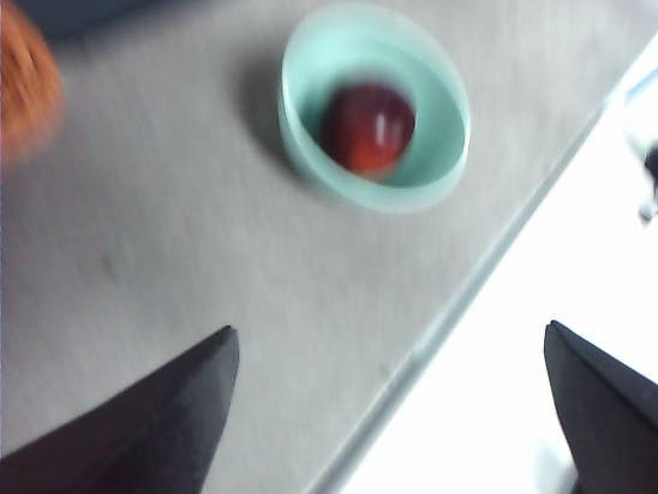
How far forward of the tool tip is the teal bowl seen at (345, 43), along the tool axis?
24.6 centimetres ahead.

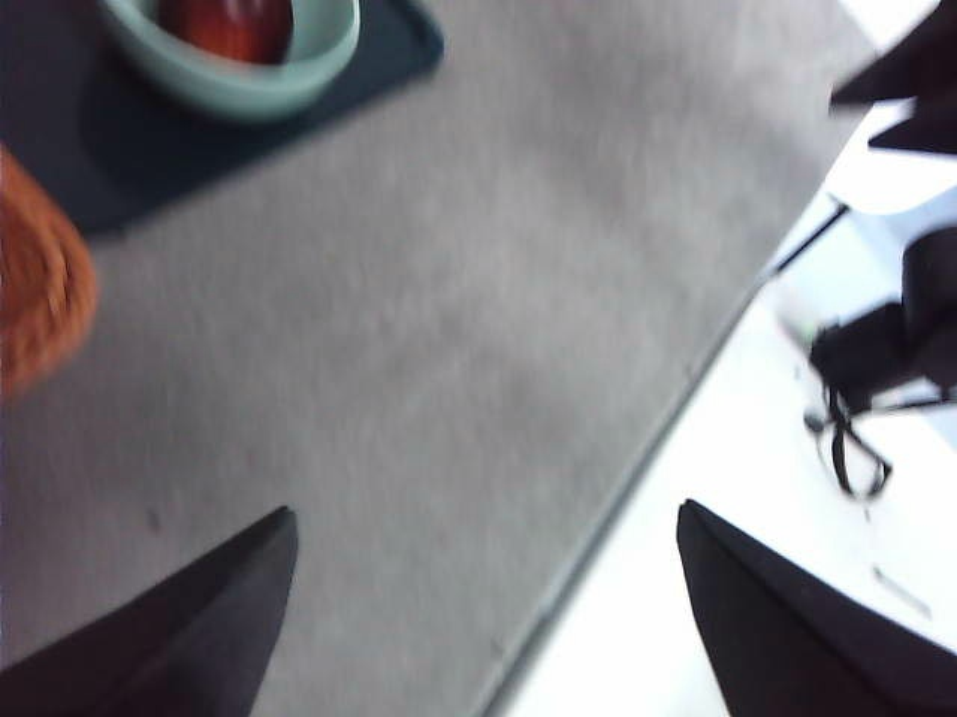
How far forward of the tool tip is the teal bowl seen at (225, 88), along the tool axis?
23.8 centimetres ahead.

